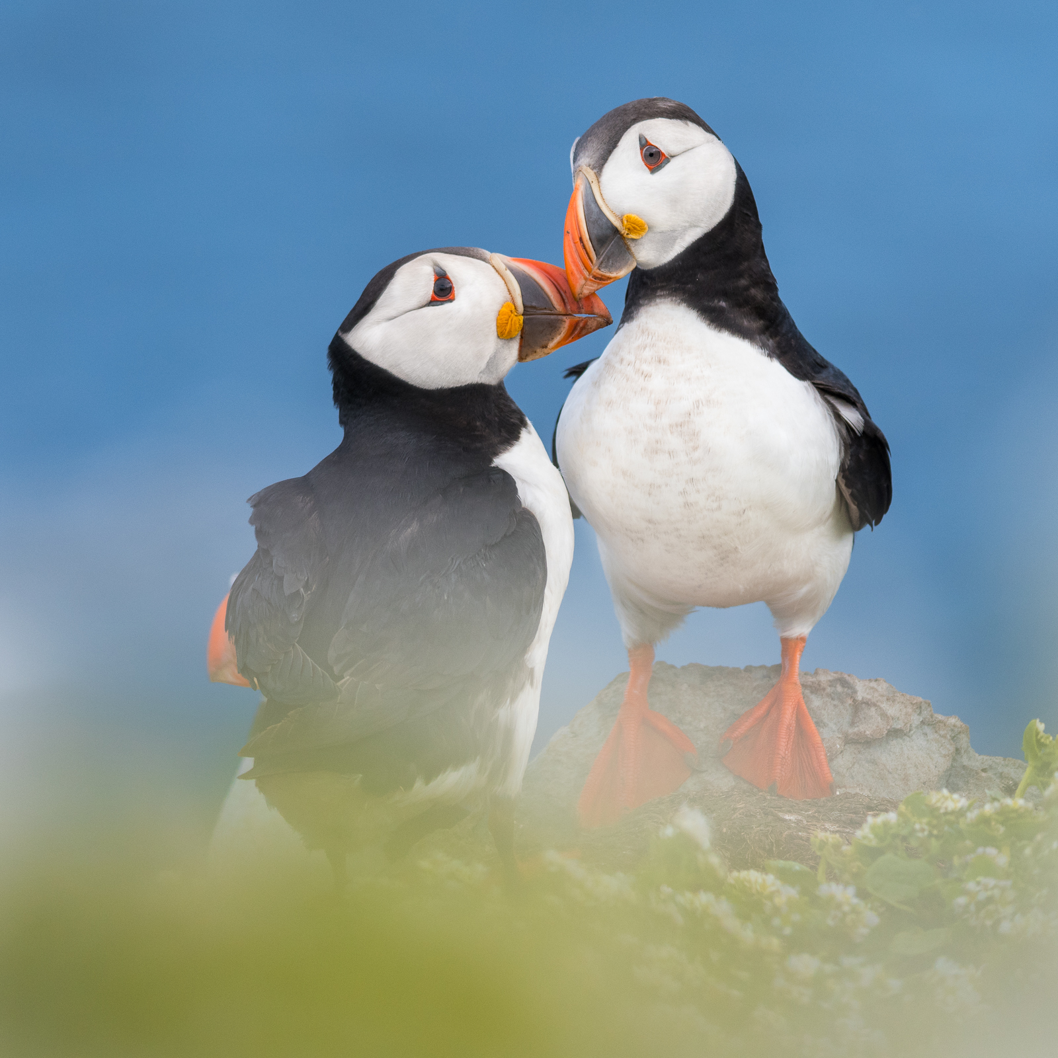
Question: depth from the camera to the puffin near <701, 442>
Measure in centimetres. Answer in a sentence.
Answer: The distance from the camera to the puffin near <701, 442> is 50.8 cm.

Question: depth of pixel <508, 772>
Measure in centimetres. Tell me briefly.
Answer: The distance from the camera to pixel <508, 772> is 49.0 cm.

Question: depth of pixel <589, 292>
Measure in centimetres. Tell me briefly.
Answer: The distance from the camera to pixel <589, 292> is 49.8 cm.

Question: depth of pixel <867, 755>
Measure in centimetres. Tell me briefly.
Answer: The distance from the camera to pixel <867, 755> is 61.1 cm.

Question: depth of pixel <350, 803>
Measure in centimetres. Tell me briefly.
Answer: The distance from the camera to pixel <350, 803> is 45.7 cm.

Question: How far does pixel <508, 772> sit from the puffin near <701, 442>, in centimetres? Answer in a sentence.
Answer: In the real scene, the puffin near <701, 442> and pixel <508, 772> are separated by 12.1 cm, point to point.

